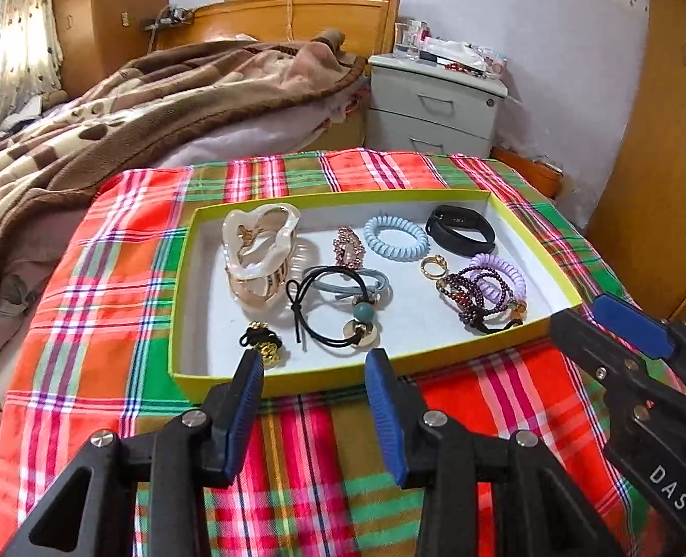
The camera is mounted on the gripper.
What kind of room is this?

A bedroom

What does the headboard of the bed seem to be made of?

The headboard seems to be made of wood.

Tell me the depth offset from the brown blanket seen at column 60, row 148 to the grey nightstand seen at column 436, row 107.

Around 30.5 centimeters

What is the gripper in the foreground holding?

The gripper isn't holding anything.

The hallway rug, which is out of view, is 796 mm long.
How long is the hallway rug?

796 mm

